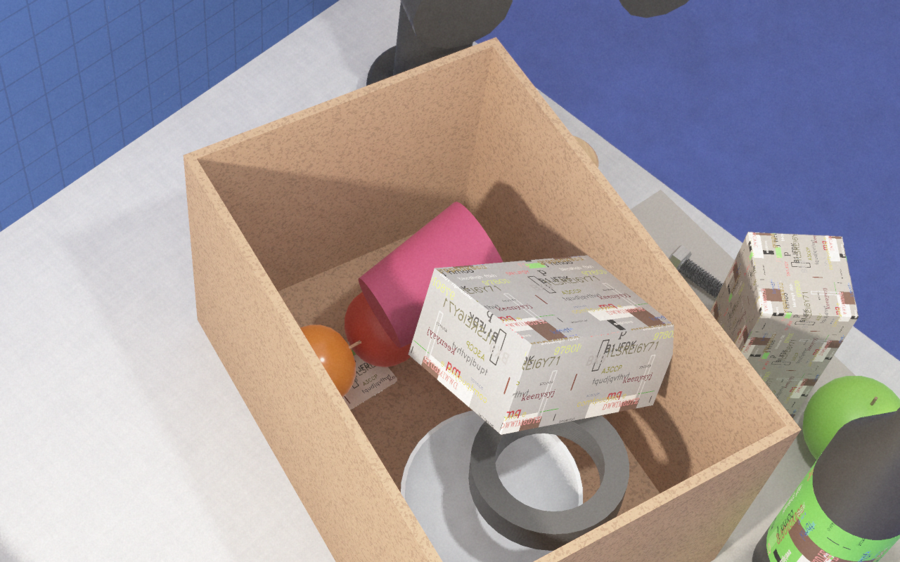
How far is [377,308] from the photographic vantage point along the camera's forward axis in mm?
1087

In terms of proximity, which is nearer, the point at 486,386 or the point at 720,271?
the point at 486,386

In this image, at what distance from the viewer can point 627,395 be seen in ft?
3.33

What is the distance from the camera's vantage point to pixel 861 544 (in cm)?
97.3

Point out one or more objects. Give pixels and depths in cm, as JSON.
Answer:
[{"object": "box", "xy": [541, 341], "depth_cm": 92.0}]

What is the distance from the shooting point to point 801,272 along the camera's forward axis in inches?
40.63

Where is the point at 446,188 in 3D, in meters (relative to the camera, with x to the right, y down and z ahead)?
(-0.003, -0.079, 1.216)

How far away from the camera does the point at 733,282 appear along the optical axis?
1081 millimetres

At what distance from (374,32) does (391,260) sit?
0.38 meters

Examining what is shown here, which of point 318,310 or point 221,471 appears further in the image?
point 318,310

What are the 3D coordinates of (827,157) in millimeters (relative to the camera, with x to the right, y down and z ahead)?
(599, -197, 2263)

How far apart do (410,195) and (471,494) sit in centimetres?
30.4

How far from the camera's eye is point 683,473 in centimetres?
108.3

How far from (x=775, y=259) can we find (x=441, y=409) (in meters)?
0.30

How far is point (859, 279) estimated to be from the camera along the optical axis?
2.14 m

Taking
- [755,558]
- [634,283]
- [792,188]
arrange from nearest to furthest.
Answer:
[634,283] → [755,558] → [792,188]

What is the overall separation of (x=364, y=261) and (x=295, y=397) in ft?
0.86

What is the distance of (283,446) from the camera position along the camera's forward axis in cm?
108.2
